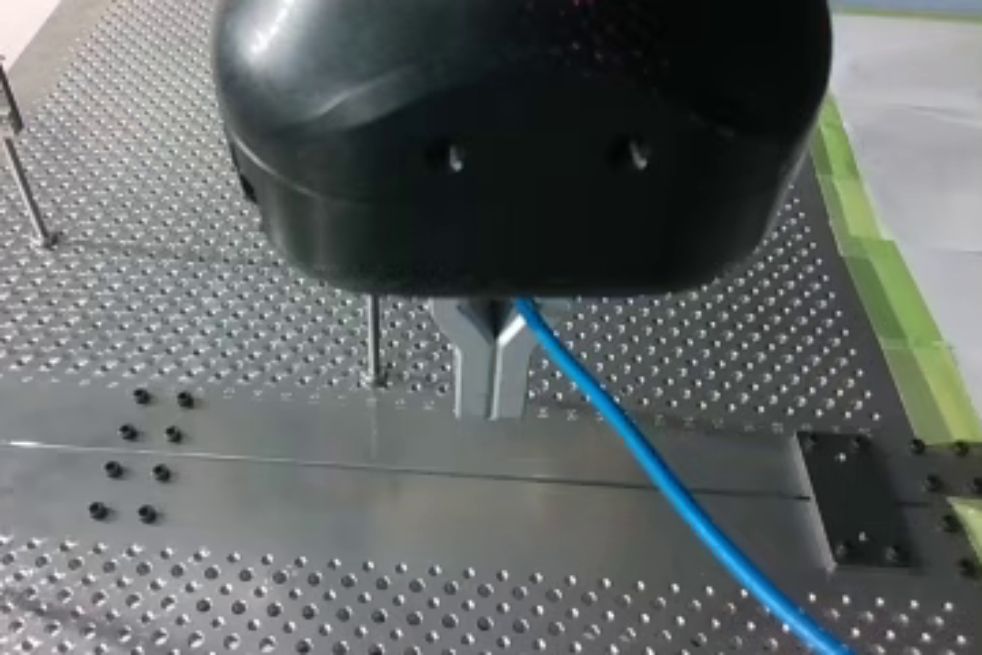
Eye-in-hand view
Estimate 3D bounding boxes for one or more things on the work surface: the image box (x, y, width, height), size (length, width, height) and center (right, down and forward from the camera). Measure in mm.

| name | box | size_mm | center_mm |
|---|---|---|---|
| thin metal rod | [366, 295, 19, 93] | [19, 10, 66] | [-79, 12, 564] |

